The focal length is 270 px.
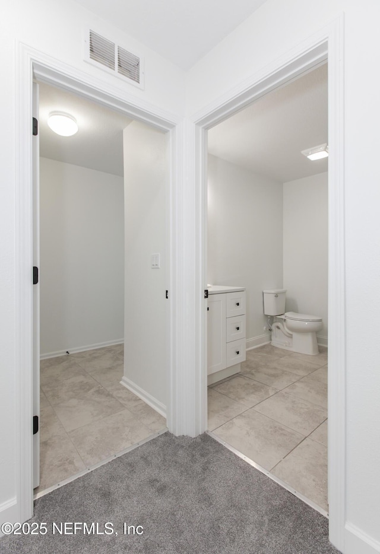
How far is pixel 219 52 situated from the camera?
158cm

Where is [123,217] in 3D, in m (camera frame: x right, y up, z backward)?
(-1.02, 0.90, -4.08)

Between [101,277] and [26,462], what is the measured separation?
2873 mm

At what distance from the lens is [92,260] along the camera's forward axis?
3.80m

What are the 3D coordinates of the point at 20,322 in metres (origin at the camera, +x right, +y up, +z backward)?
(-0.75, -0.20, -1.18)

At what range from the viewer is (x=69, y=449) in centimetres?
169

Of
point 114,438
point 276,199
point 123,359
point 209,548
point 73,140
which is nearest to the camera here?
point 209,548

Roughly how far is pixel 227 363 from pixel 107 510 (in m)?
1.59

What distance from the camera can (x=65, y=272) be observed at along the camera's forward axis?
3555mm

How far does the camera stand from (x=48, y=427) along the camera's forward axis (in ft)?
6.32

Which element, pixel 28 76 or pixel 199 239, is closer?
pixel 28 76

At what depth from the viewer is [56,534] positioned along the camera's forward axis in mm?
1149

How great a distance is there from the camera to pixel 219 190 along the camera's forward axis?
331cm

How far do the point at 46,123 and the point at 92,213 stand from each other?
1.38m

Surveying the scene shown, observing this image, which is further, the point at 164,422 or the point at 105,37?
the point at 164,422

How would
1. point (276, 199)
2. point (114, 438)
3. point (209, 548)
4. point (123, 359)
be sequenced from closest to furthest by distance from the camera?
point (209, 548) < point (114, 438) < point (123, 359) < point (276, 199)

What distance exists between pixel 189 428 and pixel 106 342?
247 centimetres

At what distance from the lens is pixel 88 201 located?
3.71 m

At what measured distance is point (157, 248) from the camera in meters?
2.11

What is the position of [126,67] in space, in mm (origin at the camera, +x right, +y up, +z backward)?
(-362, 1200, -1527)

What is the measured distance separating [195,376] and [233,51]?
196 centimetres

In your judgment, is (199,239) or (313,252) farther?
(313,252)

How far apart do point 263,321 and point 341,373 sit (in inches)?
115
